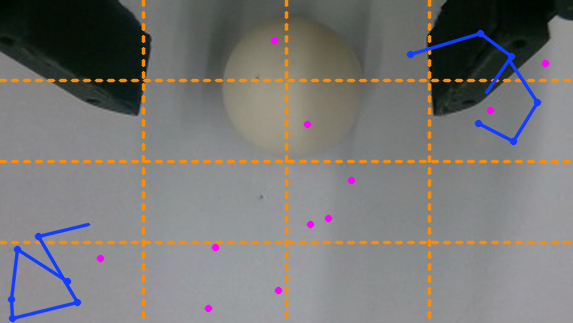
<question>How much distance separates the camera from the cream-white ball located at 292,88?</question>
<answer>approx. 9.3 centimeters</answer>
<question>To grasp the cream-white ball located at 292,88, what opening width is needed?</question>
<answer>approx. 3.8 centimeters</answer>
